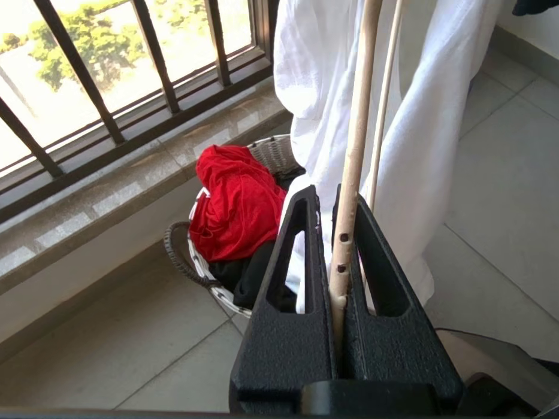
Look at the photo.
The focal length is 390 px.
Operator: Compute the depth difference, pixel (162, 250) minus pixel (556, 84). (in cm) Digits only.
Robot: -29.7
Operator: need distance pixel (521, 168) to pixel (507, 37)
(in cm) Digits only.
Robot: 51.8
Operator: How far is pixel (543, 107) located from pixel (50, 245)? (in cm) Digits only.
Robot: 144.2
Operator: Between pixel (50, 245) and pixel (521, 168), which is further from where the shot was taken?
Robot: pixel (521, 168)
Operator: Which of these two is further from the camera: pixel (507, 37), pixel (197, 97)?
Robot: pixel (507, 37)
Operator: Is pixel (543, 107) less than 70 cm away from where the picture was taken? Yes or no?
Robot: No
